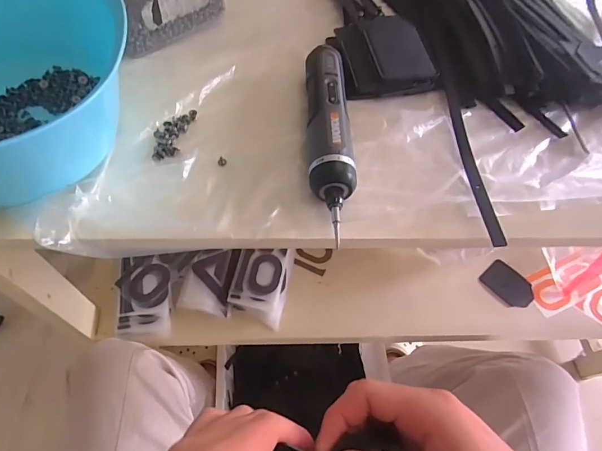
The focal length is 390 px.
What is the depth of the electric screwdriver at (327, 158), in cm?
33.5
